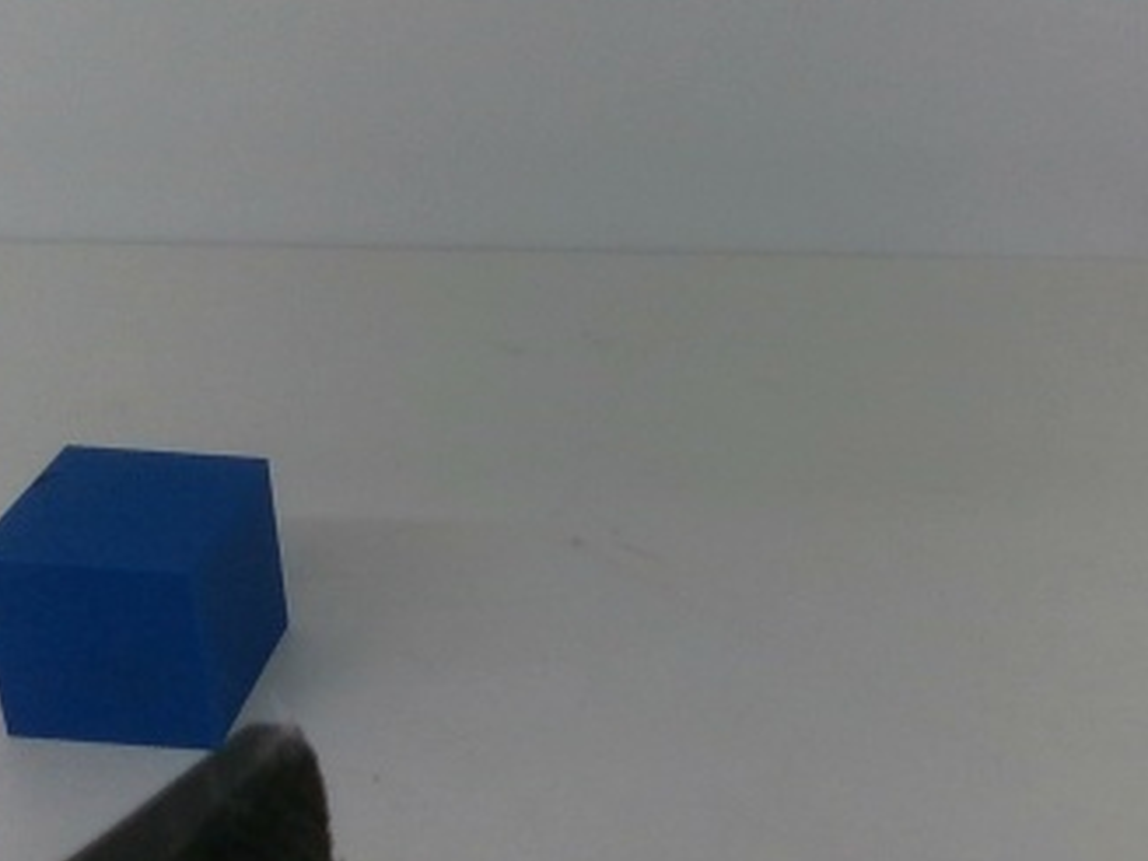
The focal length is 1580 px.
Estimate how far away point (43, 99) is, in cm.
61.7
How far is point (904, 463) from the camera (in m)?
0.50
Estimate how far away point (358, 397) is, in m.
0.53
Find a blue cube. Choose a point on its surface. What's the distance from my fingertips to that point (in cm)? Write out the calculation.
Where the fingertips would meet: at (806, 844), depth ~ 11.9 cm
Blue cube: at (127, 554), depth ~ 35.4 cm
Forward = object depth - fingertip depth = 35.4 - 11.9 = 23.5 cm
Right of the fingertips ~ -13.7 cm
Down from the fingertips ~ -0.1 cm
Total distance = sqrt(forward**2 + right**2 + down**2) = sqrt(23.5**2 + (-13.7)**2 + (-0.1)**2) = 27.2 cm
